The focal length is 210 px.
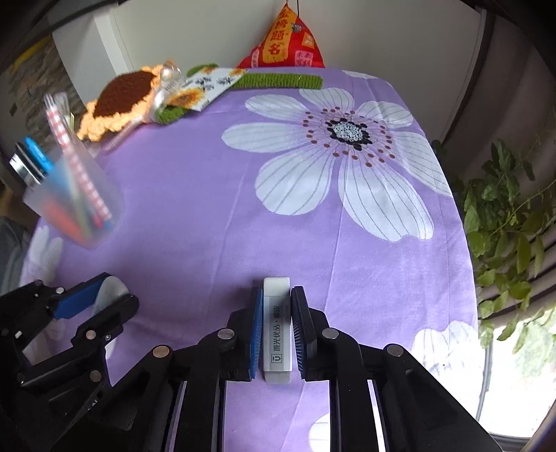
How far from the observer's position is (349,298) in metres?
0.127

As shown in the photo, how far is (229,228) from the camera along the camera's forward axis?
0.156 metres

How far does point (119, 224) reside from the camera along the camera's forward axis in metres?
0.167

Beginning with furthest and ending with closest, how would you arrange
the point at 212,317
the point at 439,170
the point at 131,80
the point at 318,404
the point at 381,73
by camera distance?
the point at 381,73 → the point at 131,80 → the point at 439,170 → the point at 212,317 → the point at 318,404

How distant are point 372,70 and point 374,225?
552 millimetres

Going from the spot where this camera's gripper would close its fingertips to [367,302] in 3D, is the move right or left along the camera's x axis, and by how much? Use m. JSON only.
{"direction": "right", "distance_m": 0.057}

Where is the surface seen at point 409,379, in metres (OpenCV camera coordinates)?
(0.045, 0.048, 0.050)

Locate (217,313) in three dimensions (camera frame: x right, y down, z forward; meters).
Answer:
(-0.038, 0.048, 0.128)

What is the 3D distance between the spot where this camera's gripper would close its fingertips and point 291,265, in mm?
23

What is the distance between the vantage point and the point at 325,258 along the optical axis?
0.461 feet

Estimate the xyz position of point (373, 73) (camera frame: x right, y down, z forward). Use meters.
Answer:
(0.268, -0.452, 0.416)

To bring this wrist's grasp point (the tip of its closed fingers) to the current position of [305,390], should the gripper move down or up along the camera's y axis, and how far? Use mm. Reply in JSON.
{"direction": "down", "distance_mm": 54}

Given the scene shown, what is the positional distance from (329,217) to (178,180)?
0.462 ft

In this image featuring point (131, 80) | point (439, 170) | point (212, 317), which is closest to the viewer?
point (212, 317)

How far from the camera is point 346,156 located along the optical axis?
183mm

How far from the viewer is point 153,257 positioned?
0.149 meters

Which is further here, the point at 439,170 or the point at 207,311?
the point at 439,170

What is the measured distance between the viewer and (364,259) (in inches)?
5.43

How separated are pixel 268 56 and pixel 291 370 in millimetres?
496

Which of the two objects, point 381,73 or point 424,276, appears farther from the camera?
point 381,73

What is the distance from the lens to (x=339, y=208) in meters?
0.158

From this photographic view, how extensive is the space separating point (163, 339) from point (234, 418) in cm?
7.1

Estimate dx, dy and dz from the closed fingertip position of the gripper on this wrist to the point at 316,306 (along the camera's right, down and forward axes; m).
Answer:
(0.024, 0.006, -0.003)

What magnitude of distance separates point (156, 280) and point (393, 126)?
0.953 ft

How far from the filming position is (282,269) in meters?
0.139

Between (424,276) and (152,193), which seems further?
(152,193)

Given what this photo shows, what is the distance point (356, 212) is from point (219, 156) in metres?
0.137
